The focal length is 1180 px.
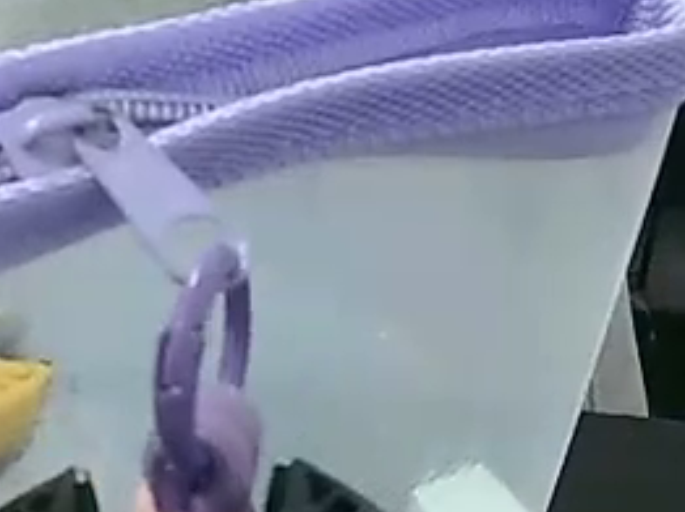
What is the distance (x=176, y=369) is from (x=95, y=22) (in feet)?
1.627

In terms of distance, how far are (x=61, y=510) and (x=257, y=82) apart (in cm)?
6.9

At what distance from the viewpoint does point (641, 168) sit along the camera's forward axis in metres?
0.204

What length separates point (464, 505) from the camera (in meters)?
0.219

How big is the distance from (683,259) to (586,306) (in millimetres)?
1681

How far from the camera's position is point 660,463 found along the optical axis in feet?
1.374

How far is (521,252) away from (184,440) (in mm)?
89

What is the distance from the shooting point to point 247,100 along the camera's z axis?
0.500ft

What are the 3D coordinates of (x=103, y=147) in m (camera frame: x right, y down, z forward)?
(-0.029, -0.013, 0.141)

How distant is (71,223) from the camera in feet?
0.453

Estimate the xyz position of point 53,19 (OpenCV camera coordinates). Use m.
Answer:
(-0.146, -0.120, 0.591)

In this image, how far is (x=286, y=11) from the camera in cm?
16.5

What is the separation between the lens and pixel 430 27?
17.4 centimetres

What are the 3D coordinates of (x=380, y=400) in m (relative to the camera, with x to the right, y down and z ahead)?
(0.006, 0.025, 0.202)

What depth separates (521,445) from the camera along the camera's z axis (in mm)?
221

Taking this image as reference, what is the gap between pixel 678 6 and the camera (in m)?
0.177
